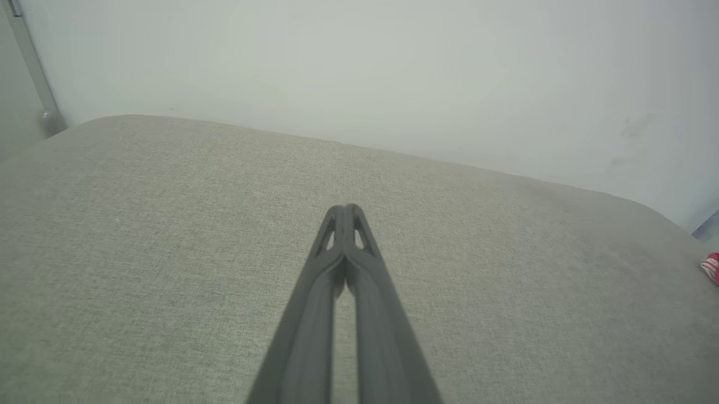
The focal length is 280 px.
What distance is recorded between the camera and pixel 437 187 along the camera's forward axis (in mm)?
399

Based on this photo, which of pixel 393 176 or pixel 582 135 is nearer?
pixel 393 176

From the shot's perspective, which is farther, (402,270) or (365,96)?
(365,96)

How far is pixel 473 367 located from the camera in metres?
0.203

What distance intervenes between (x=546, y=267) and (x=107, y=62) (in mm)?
871

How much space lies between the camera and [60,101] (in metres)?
0.610

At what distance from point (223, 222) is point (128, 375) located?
135 millimetres

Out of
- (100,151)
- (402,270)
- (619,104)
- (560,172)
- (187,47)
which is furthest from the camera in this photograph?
(560,172)

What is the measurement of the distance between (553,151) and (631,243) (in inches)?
14.96

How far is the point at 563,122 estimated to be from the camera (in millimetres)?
659

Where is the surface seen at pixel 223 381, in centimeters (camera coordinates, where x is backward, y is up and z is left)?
(-16.5, -11.7, 8.2)

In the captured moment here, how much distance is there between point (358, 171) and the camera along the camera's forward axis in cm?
39.4

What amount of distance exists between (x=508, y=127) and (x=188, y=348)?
28.71 inches

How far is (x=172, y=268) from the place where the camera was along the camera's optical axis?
0.214 m

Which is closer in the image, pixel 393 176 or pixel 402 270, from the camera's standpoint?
pixel 402 270

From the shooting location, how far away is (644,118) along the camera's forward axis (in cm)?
65.2

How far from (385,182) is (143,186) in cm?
28.0

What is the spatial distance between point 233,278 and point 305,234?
0.076 metres

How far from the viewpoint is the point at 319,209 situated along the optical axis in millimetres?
304

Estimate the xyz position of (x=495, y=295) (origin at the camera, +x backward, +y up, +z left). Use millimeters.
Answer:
(-255, -97, -128)

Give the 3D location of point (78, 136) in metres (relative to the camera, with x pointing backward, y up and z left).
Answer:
(-0.358, 0.077, 0.381)

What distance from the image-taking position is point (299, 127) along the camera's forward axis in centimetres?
65.5

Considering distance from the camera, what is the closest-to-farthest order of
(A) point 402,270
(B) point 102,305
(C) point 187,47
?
(B) point 102,305 < (A) point 402,270 < (C) point 187,47
